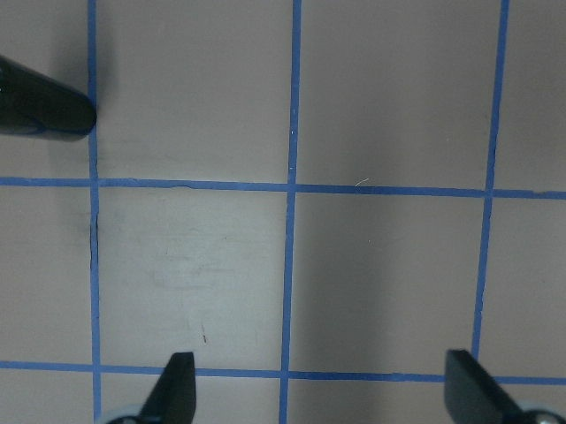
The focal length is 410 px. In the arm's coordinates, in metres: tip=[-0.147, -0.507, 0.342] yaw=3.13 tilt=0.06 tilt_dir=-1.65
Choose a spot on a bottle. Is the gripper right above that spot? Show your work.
Bottle: at (40, 108)
Where the gripper would land: (296, 245)
Gap right in the picture ≈ -0.241 m
Gap up in the picture ≈ 0.151 m
Picture right, in the arm's axes = (cos(yaw), sin(yaw)) = (cos(3.13), sin(3.13)) = (-1.000, 0.012)
Picture up, in the arm's axes = (-sin(yaw), cos(yaw)) = (-0.012, -1.000)
Move = gap right * picture right + gap up * picture up = -0.241 * (-1.000, 0.012) + 0.151 * (-0.012, -1.000) = (0.239, -0.154) m
Target = tip + move = (-0.147, -0.507) + (0.239, -0.154) = (0.092, -0.661) m
Distance to move = sqrt(0.239^2 + (-0.154)^2) = 0.284 m
Lined up (within 0.02 m)? 0.284 >= 0.02, so no
